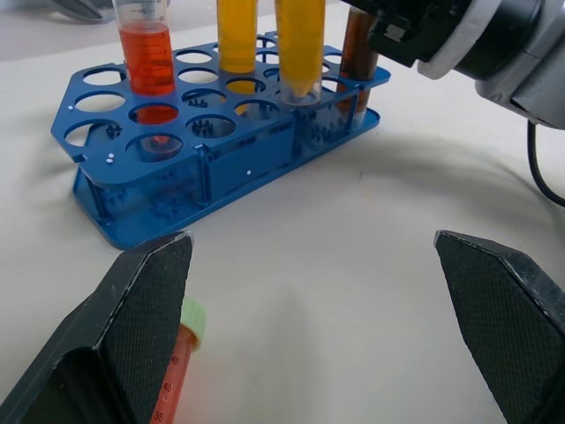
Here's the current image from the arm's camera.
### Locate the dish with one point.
No dish in view.

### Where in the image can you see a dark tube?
x=357, y=55

